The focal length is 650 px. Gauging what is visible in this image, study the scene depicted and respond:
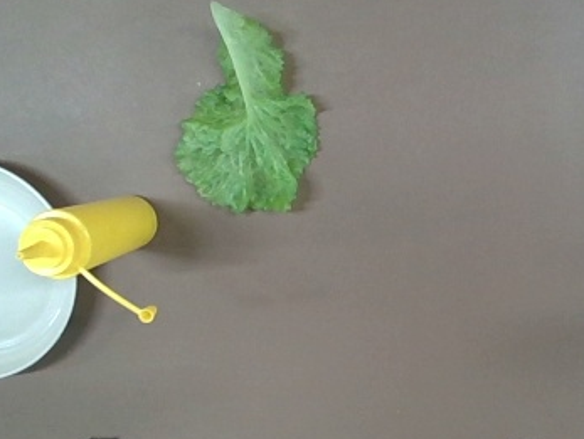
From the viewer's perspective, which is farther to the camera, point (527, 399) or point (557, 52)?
point (527, 399)

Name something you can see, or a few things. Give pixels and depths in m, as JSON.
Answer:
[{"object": "green lettuce leaf", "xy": [251, 133], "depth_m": 0.549}, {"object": "yellow squeeze bottle", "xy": [96, 238], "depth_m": 0.468}]

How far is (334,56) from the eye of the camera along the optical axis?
1.794ft

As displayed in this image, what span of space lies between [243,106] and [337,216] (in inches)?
4.81

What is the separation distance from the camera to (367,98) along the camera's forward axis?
54.7 centimetres

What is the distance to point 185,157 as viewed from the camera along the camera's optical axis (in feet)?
1.875

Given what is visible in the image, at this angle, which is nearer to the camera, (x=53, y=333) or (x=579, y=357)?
(x=579, y=357)

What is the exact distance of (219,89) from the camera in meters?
0.563

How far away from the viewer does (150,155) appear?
58.2 centimetres

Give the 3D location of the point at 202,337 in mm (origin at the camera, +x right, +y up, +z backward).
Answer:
(-79, -106, -597)

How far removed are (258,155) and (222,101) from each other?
5.5 centimetres

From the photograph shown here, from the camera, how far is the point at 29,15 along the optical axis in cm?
58.0

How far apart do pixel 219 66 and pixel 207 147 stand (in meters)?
0.070

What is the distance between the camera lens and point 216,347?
59.6 cm

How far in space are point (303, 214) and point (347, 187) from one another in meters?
0.045

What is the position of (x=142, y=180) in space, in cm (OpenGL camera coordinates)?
(-12.9, 3.4, -58.6)

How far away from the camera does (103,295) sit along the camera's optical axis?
0.605 m

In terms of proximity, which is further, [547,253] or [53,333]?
[53,333]
